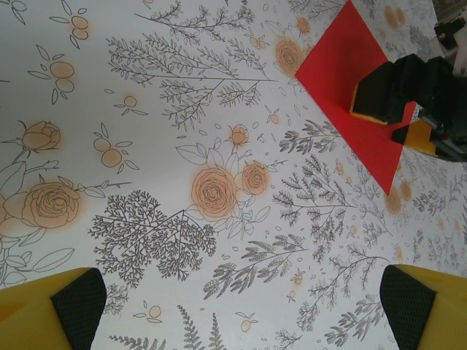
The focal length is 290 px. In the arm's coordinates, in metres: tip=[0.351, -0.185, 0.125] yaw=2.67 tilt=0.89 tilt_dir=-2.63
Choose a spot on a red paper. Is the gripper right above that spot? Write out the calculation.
Red paper: pixel (347, 52)
Going straight down, the gripper lands at: (144, 264)
Offset right in the image ≈ 0.239 m
Offset up in the image ≈ 0.251 m
Image right, in the arm's axes = (cos(yaw), sin(yaw)) = (cos(2.67), sin(2.67)) = (-0.891, 0.454)
Image up, in the arm's axes = (-sin(yaw), cos(yaw)) = (-0.454, -0.891)
Move = offset right × image right + offset up × image up = 0.239 × (-0.891, 0.454) + 0.251 × (-0.454, -0.891) = (-0.327, -0.115) m
Target = tip + move = (0.351, -0.185) + (-0.327, -0.115) = (0.024, -0.300) m
Distance to move = √((-0.327)² + (-0.115)²) = 0.347 m
Lined up (within 0.02 m)? 0.347 ≥ 0.02, so no
